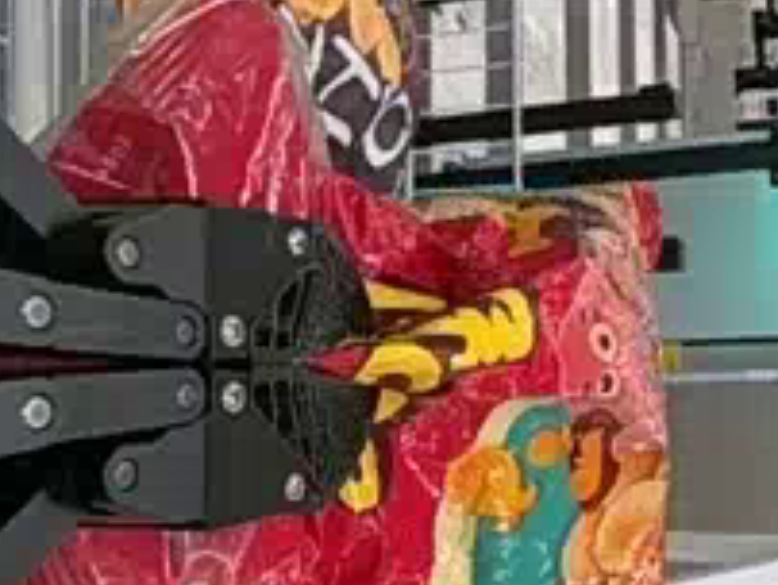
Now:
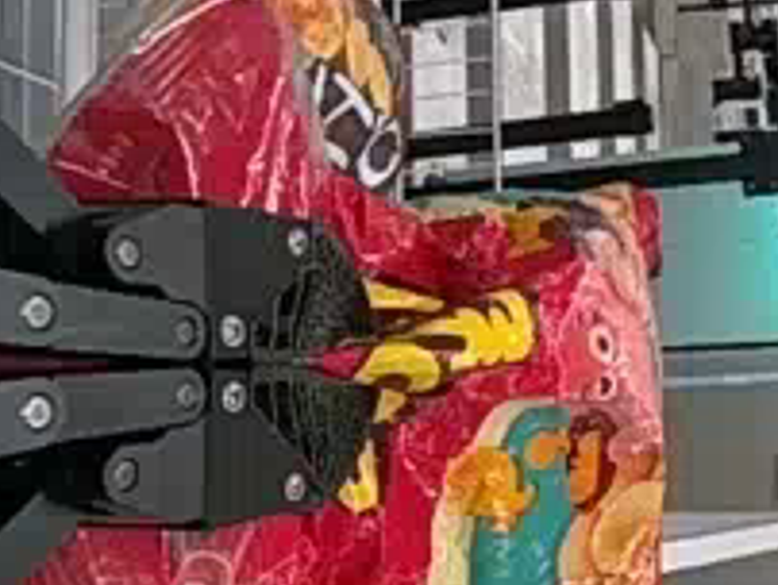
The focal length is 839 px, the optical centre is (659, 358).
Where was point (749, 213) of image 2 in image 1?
[776, 204]
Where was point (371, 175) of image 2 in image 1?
[377, 155]
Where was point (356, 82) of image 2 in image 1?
[360, 47]
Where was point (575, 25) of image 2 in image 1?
[597, 9]
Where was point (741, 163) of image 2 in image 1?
[770, 152]
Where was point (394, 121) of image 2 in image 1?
[403, 93]
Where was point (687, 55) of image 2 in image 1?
[709, 43]
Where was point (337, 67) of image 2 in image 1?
[338, 29]
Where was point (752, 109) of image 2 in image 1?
[774, 99]
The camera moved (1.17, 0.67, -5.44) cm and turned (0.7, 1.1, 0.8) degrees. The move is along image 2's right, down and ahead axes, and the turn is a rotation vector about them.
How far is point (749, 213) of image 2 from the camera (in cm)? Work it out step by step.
In image 1: (776, 204)
Lens distortion: small
Without the rotation = (776, 204) rotated by (-0.7, -1.1, -0.8) degrees = (757, 213)
Parallax in x = 757 − 749 = 8 px, too small to triangulate
Estimated depth ≈ 227.5 cm
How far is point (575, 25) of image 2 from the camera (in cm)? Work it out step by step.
In image 1: (597, 9)
Lens distortion: small
Without the rotation = (597, 9) rotated by (-0.7, -1.1, -0.8) degrees = (576, 21)
Parallax in y = 21 − 25 = -4 px, too small to triangulate
Estimated depth ≈ 453.2 cm
